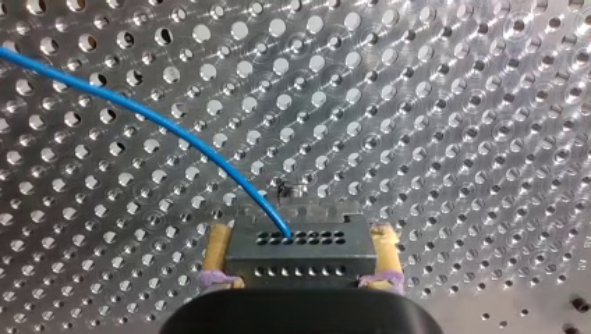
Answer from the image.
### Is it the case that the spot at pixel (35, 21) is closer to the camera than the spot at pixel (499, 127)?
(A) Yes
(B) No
A

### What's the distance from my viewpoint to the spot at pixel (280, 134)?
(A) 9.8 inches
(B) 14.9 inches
A

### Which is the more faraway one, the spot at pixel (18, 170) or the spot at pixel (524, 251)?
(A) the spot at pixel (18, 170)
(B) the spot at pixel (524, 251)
B

